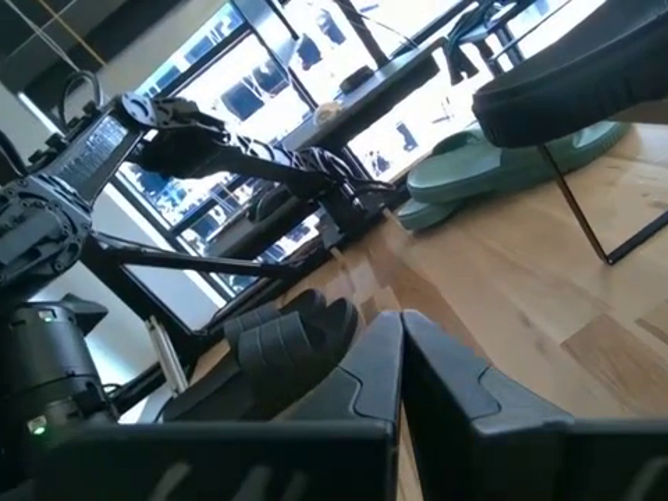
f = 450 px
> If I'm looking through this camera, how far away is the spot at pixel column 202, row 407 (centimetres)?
That's 55.6 centimetres.
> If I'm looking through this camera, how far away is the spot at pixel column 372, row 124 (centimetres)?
That's 109.8 centimetres.
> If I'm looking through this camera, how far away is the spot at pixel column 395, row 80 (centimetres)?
That's 107.5 centimetres.
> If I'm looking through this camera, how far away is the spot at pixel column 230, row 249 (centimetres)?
That's 112.1 centimetres.
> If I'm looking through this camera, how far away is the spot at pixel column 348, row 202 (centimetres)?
That's 77.5 centimetres.
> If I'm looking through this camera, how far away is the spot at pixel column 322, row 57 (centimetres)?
That's 312.7 centimetres.
